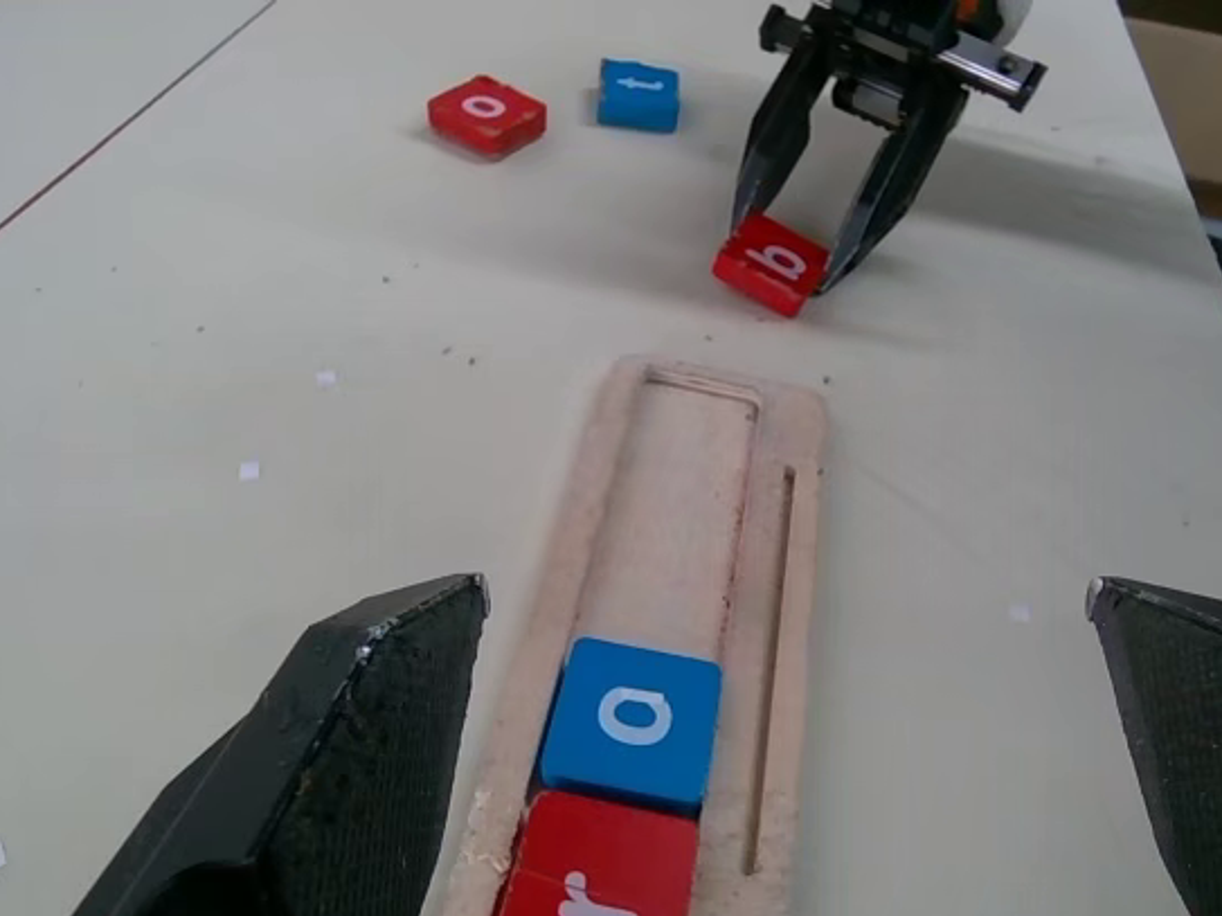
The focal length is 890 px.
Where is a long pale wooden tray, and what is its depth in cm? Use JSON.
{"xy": [674, 514], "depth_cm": 20.9}
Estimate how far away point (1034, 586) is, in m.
0.22
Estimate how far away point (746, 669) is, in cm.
18.6
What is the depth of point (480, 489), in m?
0.21
